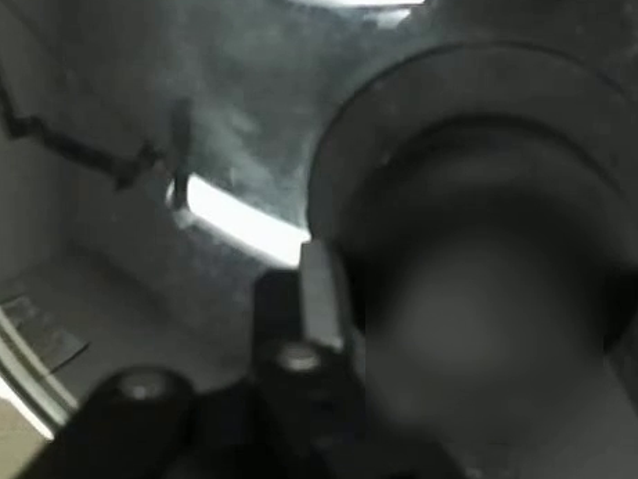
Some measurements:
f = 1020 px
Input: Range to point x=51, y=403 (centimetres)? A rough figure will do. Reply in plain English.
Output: Point x=51, y=403 has a depth from the camera of 23 cm.
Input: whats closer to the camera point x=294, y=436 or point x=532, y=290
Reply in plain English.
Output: Comparing point x=294, y=436 with point x=532, y=290, the nearer to the camera is point x=294, y=436.
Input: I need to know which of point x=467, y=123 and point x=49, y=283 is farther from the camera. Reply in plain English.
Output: Ranking point x=467, y=123 and point x=49, y=283 by depth, the farther comes out as point x=49, y=283.
